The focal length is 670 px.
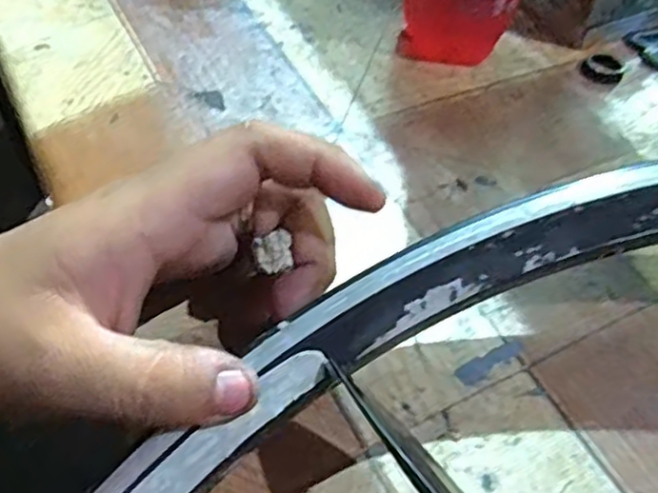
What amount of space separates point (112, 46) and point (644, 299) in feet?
0.868

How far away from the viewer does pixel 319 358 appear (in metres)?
0.188

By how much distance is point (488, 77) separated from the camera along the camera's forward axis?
33.1 cm

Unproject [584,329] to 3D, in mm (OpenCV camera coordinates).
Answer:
(90, 29, 236)

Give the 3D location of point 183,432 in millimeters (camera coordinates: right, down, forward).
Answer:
(-39, 50, 180)

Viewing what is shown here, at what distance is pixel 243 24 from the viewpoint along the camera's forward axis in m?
0.349

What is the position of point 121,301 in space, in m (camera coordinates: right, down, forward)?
(-0.056, 0.015, 0.181)

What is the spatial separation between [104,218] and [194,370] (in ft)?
0.151

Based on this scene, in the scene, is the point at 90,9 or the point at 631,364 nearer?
the point at 631,364

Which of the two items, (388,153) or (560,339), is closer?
(560,339)

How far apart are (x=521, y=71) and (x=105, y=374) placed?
10.16 inches

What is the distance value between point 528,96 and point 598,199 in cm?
14.4

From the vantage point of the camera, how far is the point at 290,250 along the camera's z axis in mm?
205

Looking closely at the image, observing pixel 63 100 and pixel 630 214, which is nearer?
pixel 630 214

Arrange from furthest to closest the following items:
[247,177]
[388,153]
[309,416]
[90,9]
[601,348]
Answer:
[90,9]
[388,153]
[601,348]
[309,416]
[247,177]

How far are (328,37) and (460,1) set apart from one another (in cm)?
7.2

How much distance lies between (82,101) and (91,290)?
16.3 centimetres

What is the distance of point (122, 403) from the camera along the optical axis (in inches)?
6.44

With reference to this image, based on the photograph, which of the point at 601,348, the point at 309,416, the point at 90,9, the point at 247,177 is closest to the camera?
the point at 247,177

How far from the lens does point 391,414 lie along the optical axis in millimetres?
210

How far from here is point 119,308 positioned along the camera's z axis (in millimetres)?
181

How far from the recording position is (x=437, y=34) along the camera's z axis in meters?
0.324

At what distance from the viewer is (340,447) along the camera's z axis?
0.203 meters
